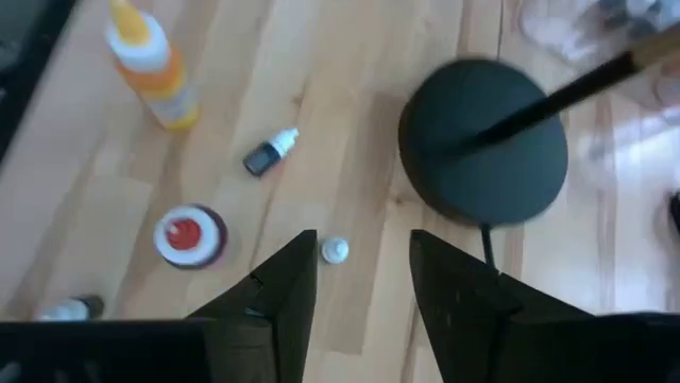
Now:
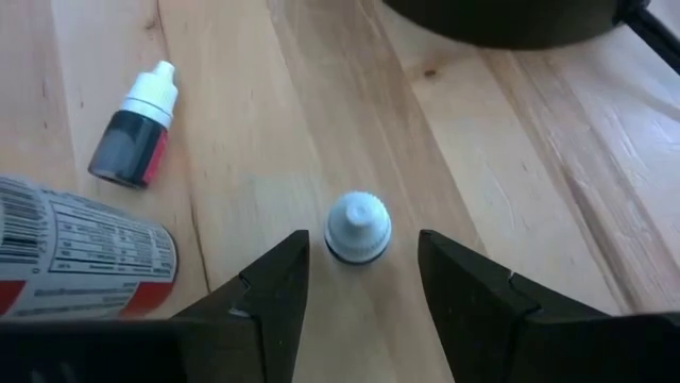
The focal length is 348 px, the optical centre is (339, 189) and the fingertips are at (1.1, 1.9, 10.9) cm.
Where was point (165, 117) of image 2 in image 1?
[283, 153]
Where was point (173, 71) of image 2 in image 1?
[297, 135]
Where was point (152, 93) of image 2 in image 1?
[284, 141]
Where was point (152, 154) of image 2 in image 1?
[270, 166]
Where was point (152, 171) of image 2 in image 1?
[266, 173]
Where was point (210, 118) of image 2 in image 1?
[299, 167]
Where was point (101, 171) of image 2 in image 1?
[249, 164]
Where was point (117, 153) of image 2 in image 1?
[259, 161]
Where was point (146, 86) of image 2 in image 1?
[284, 138]
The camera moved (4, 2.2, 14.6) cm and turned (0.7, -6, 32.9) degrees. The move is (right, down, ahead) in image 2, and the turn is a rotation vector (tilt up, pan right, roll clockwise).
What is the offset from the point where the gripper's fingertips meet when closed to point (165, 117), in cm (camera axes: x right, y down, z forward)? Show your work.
In image 1: (283, 153)
Lens distortion: small
Corrected for the turn = (283, 153) rotated by (-0.7, 6, -32.9) degrees = (309, 183)
Disparity in x = 309 − 165 = 144 px
Pixels from centre = 309 − 339 = -30 px
Depth = (focal length × move right − pixels from centre × move ahead) ÷ disparity = (348 × 4 − (-30) × 14.6) ÷ 144 = (1392 − (-438)) ÷ 144 = 1830 ÷ 144 = 12.7 cm
Right of the camera = (x − centre x) × depth ÷ focal length = (165 − 339) × 12.7 ÷ 348 = -6.3 cm
Down from the camera = (y − centre y) × depth ÷ focal length = (117 − 189) × 12.7 ÷ 348 = -2.6 cm
Offset = (right, down, depth) − fingertips = (-6.3, -2.6, 12.7) − (1.1, 1.9, 10.9) = (-7.4, -4.5, 1.8) cm
Would the fingertips close on that exact spot? no
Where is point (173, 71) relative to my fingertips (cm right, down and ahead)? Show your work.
In image 1: (297, 135)
Lens distortion: small
Corrected for the turn = (297, 135) rotated by (-0.7, 6, -32.9) degrees = (311, 161)
Disparity in x = 311 − 173 = 138 px
Pixels from centre = 311 − 339 = -28 px
Depth = (focal length × move right − pixels from centre × move ahead) ÷ disparity = (348 × 4 − (-28) × 14.6) ÷ 138 = (1392 − (-408.8)) ÷ 138 = 1800.8 ÷ 138 = 13.0 cm
Right of the camera = (x − centre x) × depth ÷ focal length = (173 − 339) × 13.0 ÷ 348 = -6.2 cm
Down from the camera = (y − centre y) × depth ÷ focal length = (71 − 189) × 13.0 ÷ 348 = -4.4 cm
Offset = (right, down, depth) − fingertips = (-6.2, -4.4, 13.0) − (1.1, 1.9, 10.9) = (-7.3, -6.3, 2.1) cm
Would the fingertips close on that exact spot? no
